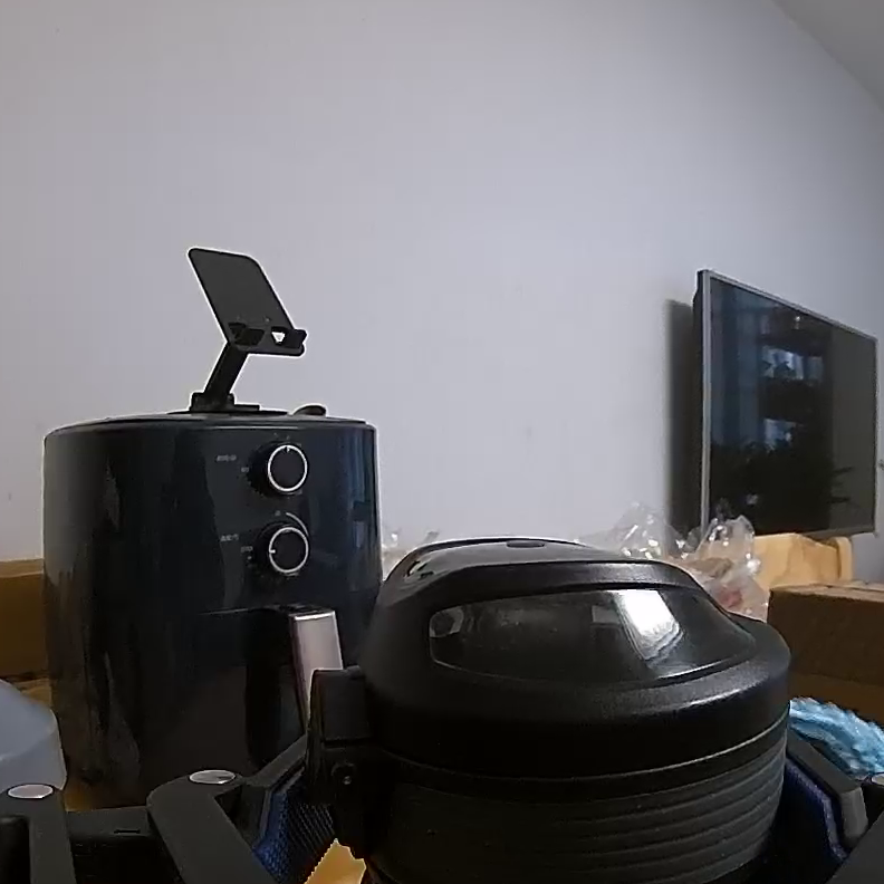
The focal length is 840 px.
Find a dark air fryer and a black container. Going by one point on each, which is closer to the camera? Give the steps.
Dark air fryer: at (211, 598), depth ≈ 53.1 cm
Black container: at (574, 755), depth ≈ 9.6 cm
Depths: 9.6 < 53.1
Closer to the camera: black container
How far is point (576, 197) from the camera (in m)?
1.410
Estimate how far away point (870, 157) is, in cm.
241.7
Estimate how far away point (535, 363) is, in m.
1.373
